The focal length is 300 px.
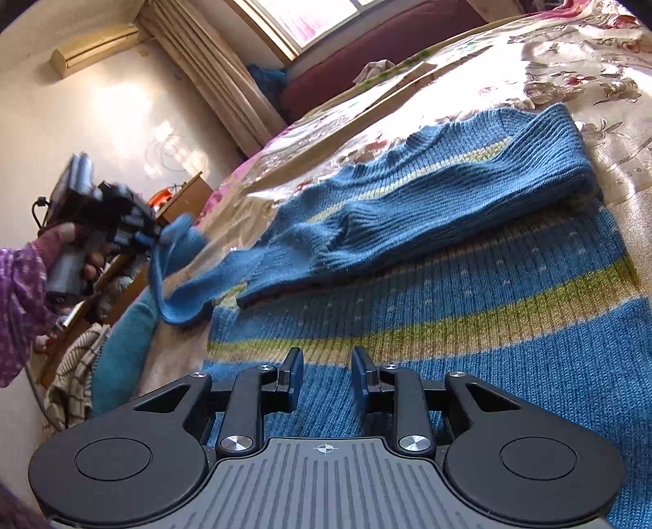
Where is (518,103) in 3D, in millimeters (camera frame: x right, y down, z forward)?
(196, -181, 227)

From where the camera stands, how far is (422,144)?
27.4 cm

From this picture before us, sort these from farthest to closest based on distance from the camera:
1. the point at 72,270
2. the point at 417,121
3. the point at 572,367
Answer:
the point at 417,121
the point at 72,270
the point at 572,367

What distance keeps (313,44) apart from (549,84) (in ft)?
7.322

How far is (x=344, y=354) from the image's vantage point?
168mm

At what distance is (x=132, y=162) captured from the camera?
166.9cm

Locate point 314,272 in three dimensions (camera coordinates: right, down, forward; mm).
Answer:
(-9, -6, 218)

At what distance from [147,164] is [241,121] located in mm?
819

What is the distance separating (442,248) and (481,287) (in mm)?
40

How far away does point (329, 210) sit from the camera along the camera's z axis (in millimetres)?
315

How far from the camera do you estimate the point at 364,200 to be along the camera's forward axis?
25.6cm

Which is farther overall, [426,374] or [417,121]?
[417,121]

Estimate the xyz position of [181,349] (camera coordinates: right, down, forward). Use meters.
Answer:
(-0.172, 0.081, 0.323)

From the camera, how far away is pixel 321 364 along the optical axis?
0.562 ft

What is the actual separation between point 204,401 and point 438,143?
11.33 inches

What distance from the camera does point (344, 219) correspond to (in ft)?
0.801

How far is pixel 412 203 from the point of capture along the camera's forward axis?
8.28 inches

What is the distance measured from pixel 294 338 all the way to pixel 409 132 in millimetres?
294

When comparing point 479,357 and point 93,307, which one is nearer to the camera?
point 479,357

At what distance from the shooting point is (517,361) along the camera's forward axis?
0.336 feet

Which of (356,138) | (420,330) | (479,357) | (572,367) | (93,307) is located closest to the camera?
(572,367)

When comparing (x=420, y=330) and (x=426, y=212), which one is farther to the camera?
(x=426, y=212)

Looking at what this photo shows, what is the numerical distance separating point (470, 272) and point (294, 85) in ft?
7.781
